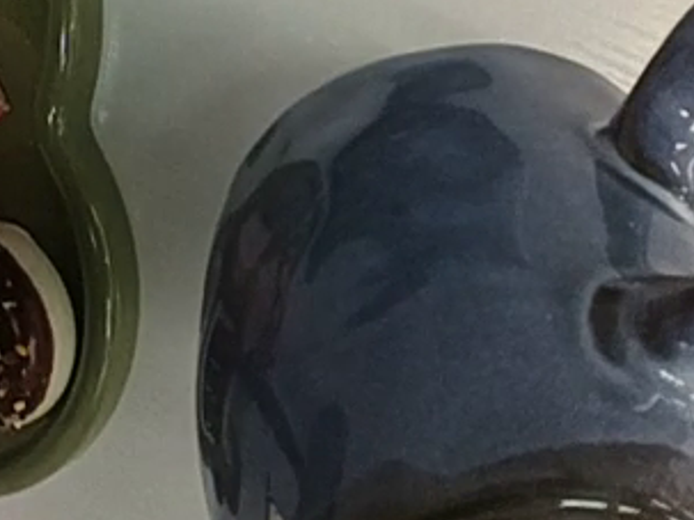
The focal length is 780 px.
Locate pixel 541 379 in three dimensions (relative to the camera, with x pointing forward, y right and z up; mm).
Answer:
(80, 20, -13)

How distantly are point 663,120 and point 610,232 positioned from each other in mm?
16

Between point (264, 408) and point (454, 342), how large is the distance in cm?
2.5

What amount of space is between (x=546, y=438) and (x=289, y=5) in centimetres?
16.6

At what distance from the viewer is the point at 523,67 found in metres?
0.12

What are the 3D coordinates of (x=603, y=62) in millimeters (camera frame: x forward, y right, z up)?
(200, 70, 52)

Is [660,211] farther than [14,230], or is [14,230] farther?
[14,230]

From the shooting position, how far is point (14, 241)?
21.8 centimetres

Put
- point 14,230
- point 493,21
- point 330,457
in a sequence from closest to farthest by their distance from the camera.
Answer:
point 330,457 → point 493,21 → point 14,230

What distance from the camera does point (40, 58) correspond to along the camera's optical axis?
0.22m

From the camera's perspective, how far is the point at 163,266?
233 mm

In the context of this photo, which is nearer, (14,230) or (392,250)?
(392,250)

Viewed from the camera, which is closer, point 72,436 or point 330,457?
point 330,457

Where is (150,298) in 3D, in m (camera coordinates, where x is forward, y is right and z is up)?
(0.237, -0.061, -0.013)

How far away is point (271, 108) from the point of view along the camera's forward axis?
21.9 cm

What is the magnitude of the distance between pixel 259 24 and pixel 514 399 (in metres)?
0.16

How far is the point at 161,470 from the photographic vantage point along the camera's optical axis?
0.813 ft

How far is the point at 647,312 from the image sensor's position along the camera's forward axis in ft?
0.27

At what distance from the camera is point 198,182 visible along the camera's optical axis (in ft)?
0.74

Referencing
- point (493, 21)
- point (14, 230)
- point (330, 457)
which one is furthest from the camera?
point (14, 230)

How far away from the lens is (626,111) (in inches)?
3.83

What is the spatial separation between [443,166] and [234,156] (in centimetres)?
13.0

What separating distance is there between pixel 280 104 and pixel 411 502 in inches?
6.28
